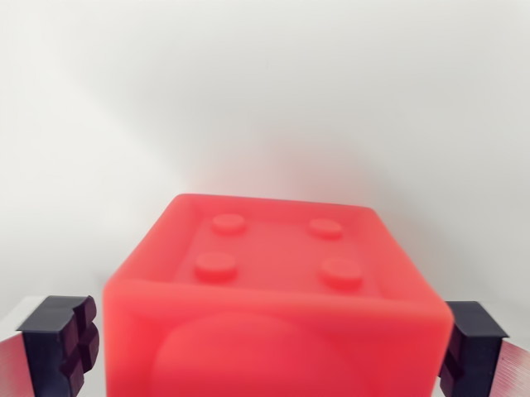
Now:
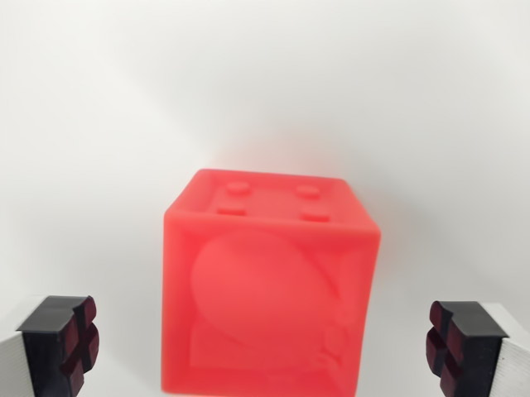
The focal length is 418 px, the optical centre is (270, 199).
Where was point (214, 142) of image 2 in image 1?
[200, 159]
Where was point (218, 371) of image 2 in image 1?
out of view
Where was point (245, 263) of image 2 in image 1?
[235, 359]
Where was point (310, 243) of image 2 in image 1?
[337, 330]
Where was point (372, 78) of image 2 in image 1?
[415, 73]
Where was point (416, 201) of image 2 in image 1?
[468, 238]
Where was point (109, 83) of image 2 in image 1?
[56, 80]
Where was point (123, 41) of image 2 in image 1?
[74, 22]
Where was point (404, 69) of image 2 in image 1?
[459, 60]
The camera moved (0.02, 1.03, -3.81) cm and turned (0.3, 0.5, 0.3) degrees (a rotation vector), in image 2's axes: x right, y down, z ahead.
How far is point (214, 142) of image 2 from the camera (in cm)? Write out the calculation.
Match in image 1: (200, 159)
Lens distortion: small
Without the rotation = (200, 159) rotated by (-0.3, -0.5, -0.3) degrees = (196, 162)
Shift in y = 162 − 142 = 20 px
Pixels from centre = 162 − 199 = -37 px
Depth = (focal length × move down − pixels from centre × move ahead) / shift = (418 × 1.03 − (-37) × (-3.81)) / 20 = (430.54 − 140.97) / 20 = 289.57 / 20 = 14.5 cm
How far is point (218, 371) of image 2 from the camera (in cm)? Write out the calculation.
Match in image 1: out of view, so can't triangulate
Depth by eye ≈ 11.4 cm
